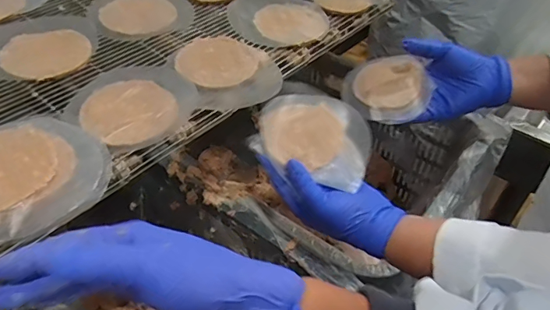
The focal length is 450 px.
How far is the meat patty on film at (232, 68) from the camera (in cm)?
48.8
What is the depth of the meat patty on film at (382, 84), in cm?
58.6
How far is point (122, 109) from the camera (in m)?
0.430
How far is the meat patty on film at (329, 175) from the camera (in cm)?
49.7
